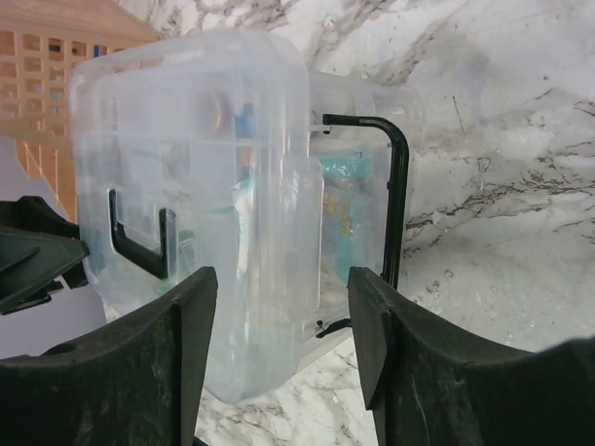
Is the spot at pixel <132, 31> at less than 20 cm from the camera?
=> no
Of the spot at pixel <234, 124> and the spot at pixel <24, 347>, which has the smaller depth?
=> Comparing the spot at pixel <234, 124> and the spot at pixel <24, 347>, the smaller distance from the camera belongs to the spot at pixel <234, 124>.
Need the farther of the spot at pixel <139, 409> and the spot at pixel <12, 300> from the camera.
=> Of the spot at pixel <139, 409> and the spot at pixel <12, 300>, the one with the larger depth is the spot at pixel <12, 300>.
